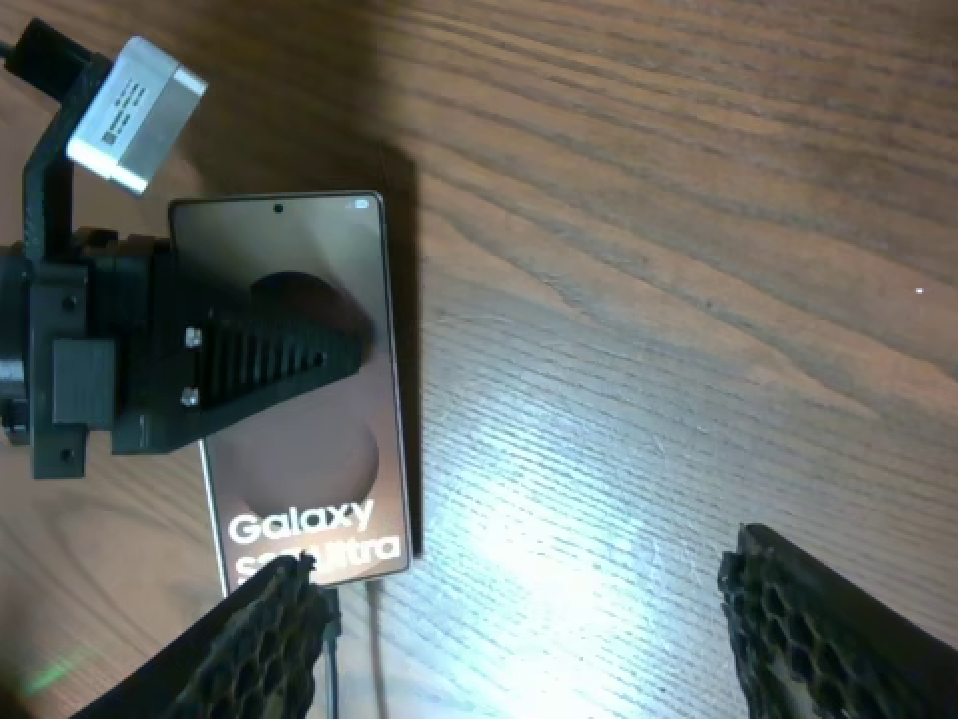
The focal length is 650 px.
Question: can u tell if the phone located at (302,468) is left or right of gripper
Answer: The lateral correction needed for the phone located at (302,468) is to the left.

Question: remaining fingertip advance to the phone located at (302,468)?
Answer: Only counting the approach direction, the phone located at (302,468) is forward of the fingertip plane by 147mm.

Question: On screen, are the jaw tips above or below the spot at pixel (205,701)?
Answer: The jaw tips appear above the spot at pixel (205,701) in the picture.

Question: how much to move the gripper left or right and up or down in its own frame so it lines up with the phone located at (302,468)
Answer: Aligning the claw with the phone located at (302,468) in the gripper frame takes 81mm left and 79mm down.

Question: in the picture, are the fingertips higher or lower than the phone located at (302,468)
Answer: In the picture, the fingertips appear lower than the phone located at (302,468).

